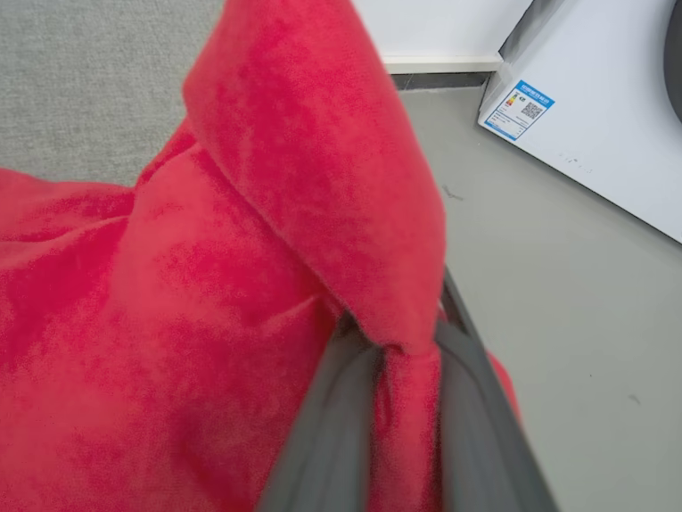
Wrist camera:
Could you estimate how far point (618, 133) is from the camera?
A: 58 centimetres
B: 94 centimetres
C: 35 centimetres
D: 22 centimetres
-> A
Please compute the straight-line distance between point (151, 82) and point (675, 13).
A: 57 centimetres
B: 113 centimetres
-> A
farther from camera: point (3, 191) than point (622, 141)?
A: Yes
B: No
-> B
